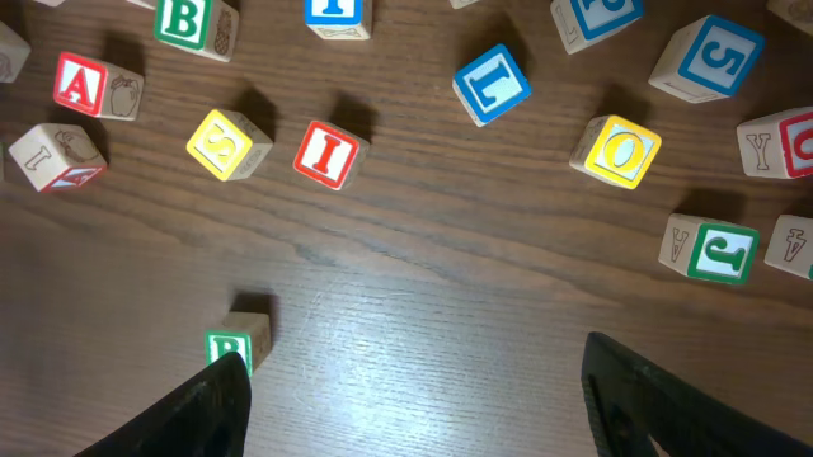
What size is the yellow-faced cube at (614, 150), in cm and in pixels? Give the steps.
Physical size ≈ 3.7 cm
Opposite edges: (583, 134), (648, 167)
Apparent size = √((648 - 583)² + (167 - 134)²) = 73 px
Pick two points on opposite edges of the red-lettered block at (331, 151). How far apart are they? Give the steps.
Physical size ≈ 3.1 cm
Opposite edges: (318, 180), (343, 129)
Apparent size = √((343 - 318)² + (180 - 129)²) = 57 px
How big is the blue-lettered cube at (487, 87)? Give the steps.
Physical size ≈ 3.3 cm
Opposite edges: (462, 103), (519, 67)
Apparent size = √((519 - 462)² + (103 - 67)²) = 67 px
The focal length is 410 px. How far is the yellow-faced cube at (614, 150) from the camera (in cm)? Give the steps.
Depth = focal length · physical size / apparent size = 410 · 3.7 / 73 = 20.8 cm
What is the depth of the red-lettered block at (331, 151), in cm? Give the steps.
Depth = focal length · physical size / apparent size = 410 · 3.1 / 57 = 22.3 cm
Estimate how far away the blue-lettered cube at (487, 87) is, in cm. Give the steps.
Depth = focal length · physical size / apparent size = 410 · 3.3 / 67 = 20.2 cm
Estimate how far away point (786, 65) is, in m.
0.221
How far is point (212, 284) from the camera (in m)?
0.281
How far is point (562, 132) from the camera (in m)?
0.240
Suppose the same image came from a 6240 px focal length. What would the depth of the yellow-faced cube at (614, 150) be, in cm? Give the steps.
Depth = focal length · physical size / apparent size = 6240 · 3.7 / 73 = 316.3 cm
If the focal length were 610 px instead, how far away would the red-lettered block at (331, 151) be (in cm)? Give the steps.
Depth = focal length · physical size / apparent size = 610 · 3.1 / 57 = 33.2 cm
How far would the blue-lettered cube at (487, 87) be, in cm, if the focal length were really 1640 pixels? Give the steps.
Depth = focal length · physical size / apparent size = 1640 · 3.3 / 67 = 80.8 cm
